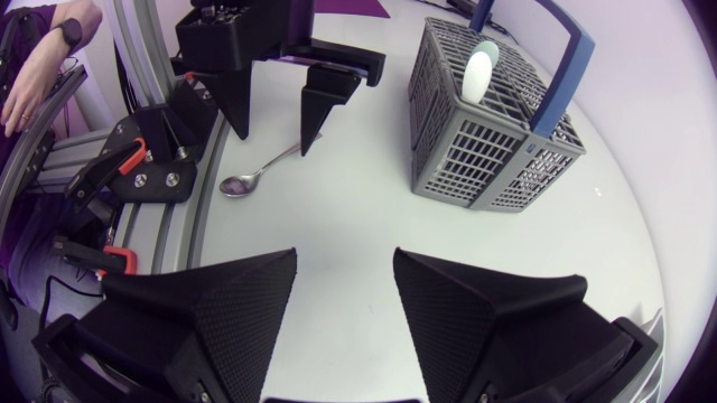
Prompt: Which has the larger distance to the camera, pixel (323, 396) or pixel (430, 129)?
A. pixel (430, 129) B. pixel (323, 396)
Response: A. pixel (430, 129)

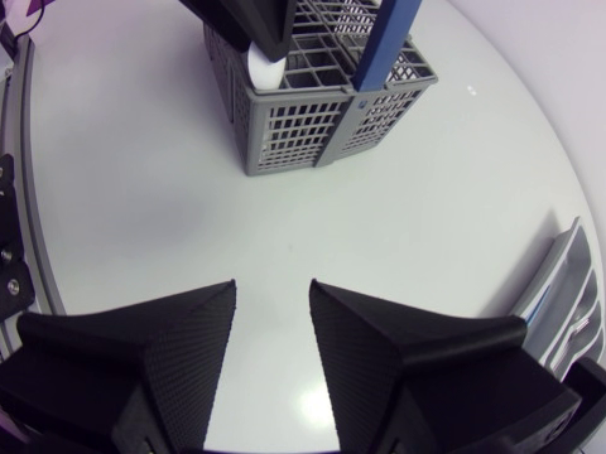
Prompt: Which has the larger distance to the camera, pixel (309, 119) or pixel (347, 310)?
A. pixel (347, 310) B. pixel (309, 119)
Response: B. pixel (309, 119)

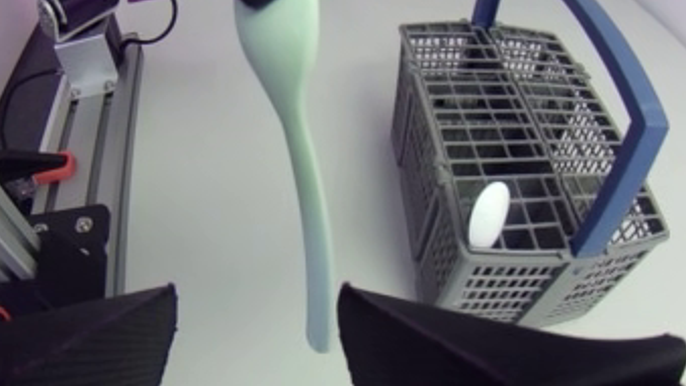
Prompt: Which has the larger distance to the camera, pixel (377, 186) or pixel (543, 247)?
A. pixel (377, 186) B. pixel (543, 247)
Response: A. pixel (377, 186)

